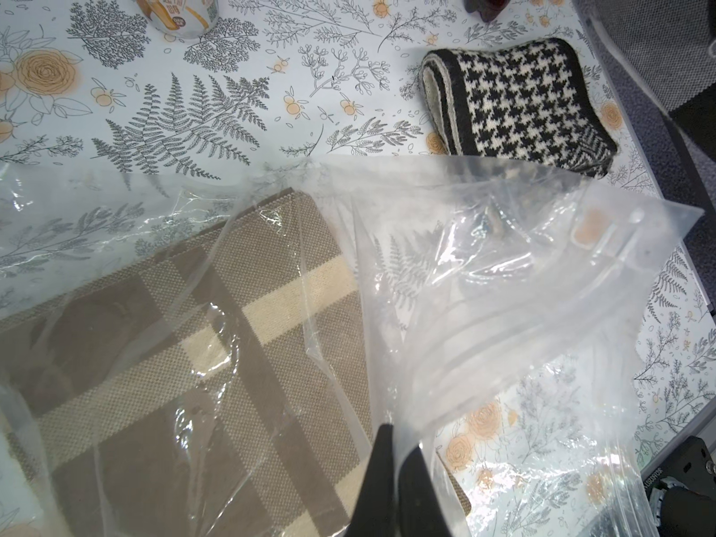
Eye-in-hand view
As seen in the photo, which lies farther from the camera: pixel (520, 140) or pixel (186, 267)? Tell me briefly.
As for pixel (520, 140) and pixel (186, 267), the farther away is pixel (520, 140).
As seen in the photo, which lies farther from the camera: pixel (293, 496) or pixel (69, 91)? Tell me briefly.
As for pixel (293, 496) and pixel (69, 91), the farther away is pixel (69, 91).
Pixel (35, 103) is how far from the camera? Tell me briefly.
Pixel (35, 103) sits 274 mm from the camera.
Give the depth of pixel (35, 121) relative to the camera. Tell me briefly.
In this image, the depth of pixel (35, 121) is roughly 272 mm.
